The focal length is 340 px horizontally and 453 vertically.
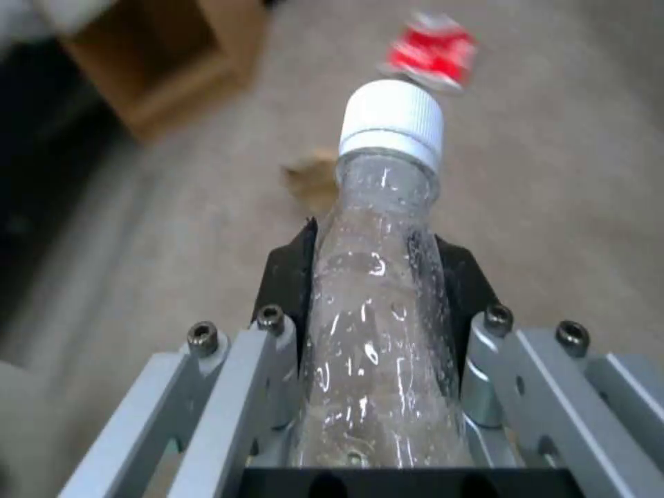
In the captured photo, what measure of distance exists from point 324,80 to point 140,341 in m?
0.54

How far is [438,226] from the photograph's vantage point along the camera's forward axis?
437 mm

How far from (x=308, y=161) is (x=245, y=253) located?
0.551 ft

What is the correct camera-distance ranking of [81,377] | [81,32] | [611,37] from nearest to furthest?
[611,37] → [81,377] → [81,32]

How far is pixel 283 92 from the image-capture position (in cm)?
80.4

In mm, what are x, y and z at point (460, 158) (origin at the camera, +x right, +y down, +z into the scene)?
(180, -98, 474)

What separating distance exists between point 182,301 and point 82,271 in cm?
40.6

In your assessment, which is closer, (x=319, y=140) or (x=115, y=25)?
(x=319, y=140)

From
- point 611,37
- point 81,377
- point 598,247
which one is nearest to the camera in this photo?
point 598,247

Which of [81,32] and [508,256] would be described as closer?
[508,256]

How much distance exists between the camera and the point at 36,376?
2.207 feet

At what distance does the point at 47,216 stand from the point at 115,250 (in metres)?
0.55

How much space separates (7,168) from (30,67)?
0.22 meters

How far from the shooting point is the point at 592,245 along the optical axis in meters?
0.34

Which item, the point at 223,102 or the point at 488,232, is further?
the point at 223,102

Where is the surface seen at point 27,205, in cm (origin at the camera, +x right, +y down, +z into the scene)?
(-110.0, -12.2, 120.4)

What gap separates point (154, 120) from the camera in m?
1.00

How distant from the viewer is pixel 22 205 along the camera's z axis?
3.896ft

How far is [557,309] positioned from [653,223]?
11.4cm

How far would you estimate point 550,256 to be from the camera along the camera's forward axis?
14.01 inches

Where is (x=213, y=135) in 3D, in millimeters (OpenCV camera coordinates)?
(-304, -221, 856)

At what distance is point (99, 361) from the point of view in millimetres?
605

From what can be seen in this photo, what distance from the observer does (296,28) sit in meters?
0.96
